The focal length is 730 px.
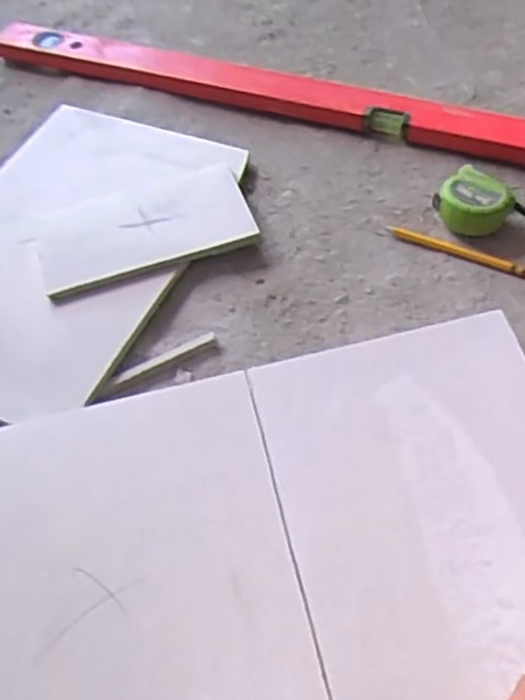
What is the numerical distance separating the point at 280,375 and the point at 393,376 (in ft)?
0.289

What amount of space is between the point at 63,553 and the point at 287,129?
1.665 ft

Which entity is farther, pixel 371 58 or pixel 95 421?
pixel 371 58

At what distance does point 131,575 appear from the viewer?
1.620ft

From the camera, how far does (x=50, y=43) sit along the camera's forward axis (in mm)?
872

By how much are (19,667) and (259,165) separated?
0.521 m

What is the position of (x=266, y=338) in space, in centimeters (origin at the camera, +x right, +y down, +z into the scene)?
(0.4, -1.0, 65.1)

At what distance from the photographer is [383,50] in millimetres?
871

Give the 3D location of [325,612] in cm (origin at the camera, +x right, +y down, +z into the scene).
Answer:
(4.1, 17.2, 46.8)

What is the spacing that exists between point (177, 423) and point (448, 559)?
220mm

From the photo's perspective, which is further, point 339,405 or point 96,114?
point 96,114

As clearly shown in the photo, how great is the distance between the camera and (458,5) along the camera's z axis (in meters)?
0.903

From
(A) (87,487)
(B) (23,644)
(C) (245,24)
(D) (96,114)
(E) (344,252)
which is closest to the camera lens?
(B) (23,644)

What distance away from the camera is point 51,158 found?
0.780 metres

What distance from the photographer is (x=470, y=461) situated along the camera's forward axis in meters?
0.520

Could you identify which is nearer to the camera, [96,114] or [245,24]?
[96,114]

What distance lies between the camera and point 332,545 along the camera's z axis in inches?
19.36

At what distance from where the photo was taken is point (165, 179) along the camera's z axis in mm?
743

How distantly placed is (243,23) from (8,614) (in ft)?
2.397

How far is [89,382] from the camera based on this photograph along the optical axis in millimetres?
620

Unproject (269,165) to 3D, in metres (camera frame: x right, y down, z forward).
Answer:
(0.007, -0.191, 0.768)

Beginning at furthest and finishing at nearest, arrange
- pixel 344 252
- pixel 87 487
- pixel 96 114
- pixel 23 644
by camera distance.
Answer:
pixel 96 114 > pixel 344 252 > pixel 87 487 > pixel 23 644

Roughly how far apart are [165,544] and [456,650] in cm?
20.6
